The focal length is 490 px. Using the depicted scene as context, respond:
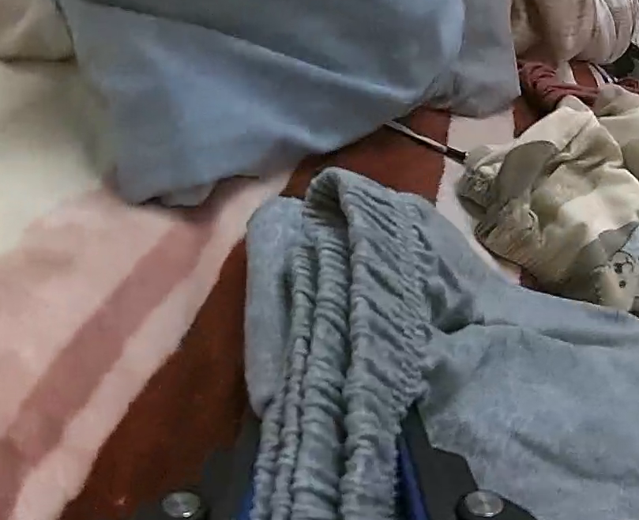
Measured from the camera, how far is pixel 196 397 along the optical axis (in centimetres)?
14.0

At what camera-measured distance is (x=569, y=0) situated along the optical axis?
1.738 feet

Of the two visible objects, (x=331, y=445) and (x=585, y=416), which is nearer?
(x=331, y=445)

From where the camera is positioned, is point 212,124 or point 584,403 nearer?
point 584,403

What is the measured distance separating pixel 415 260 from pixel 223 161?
0.345 ft

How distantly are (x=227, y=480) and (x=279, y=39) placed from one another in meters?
0.197

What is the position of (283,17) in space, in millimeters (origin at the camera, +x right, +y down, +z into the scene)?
(-17, -115, 209)

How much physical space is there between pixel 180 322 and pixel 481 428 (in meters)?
0.101

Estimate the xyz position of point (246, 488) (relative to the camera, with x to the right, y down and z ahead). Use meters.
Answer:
(-0.014, 0.042, 0.083)

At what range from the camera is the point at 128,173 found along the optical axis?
7.29 inches

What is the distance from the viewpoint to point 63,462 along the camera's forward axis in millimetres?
111

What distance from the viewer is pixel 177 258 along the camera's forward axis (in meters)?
0.175

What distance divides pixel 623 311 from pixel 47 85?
316mm

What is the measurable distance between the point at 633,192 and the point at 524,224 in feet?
0.247

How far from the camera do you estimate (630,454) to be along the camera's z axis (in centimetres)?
13.8

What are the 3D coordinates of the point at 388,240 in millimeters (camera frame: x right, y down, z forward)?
(17, -5, 120)

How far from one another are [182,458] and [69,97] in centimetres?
18.9

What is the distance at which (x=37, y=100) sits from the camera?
206 mm

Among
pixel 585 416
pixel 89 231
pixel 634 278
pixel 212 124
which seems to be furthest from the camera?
pixel 634 278

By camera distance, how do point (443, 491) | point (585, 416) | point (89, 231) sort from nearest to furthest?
point (443, 491) < point (585, 416) < point (89, 231)

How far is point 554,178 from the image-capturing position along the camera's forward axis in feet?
0.780

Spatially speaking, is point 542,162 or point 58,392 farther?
point 542,162

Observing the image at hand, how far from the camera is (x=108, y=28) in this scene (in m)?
0.175
